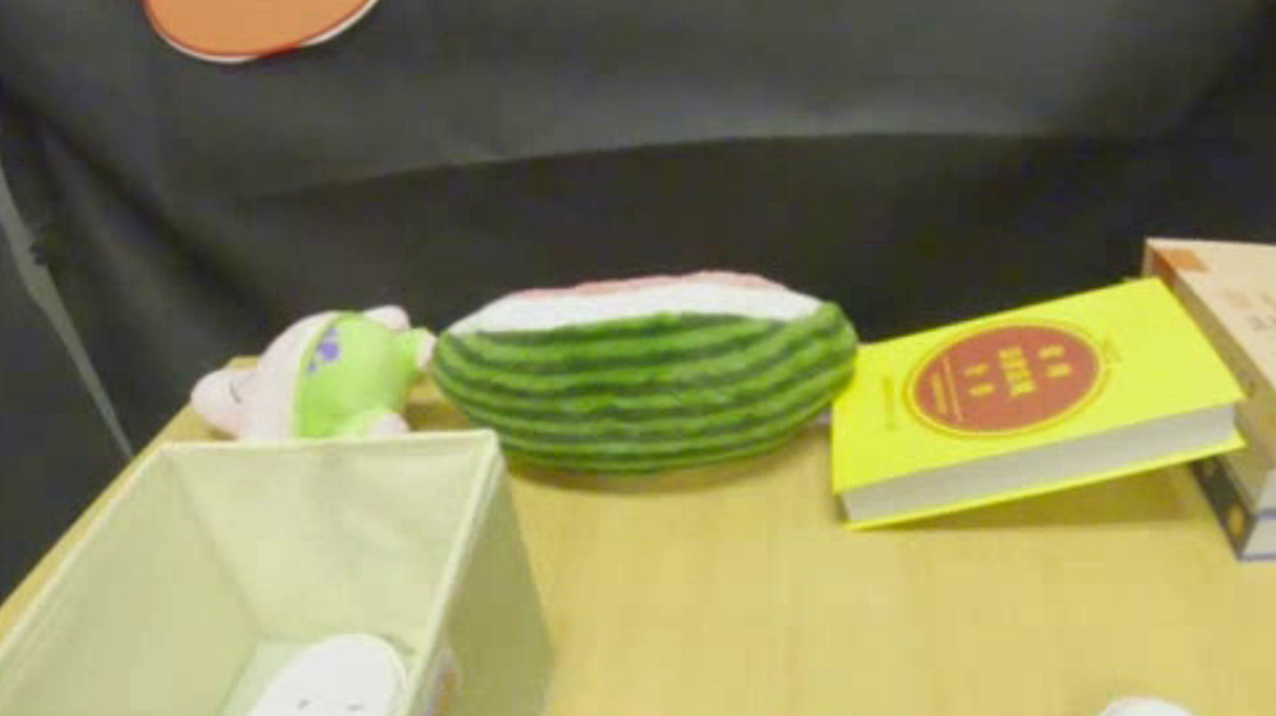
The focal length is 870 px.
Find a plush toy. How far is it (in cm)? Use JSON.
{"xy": [659, 372], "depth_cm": 53.8}
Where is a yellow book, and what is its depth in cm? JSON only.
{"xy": [1073, 391], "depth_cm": 47.9}
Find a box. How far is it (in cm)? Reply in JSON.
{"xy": [269, 544], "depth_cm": 46.8}
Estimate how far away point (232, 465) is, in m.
0.43
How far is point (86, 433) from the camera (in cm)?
100.9
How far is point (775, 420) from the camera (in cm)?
56.6
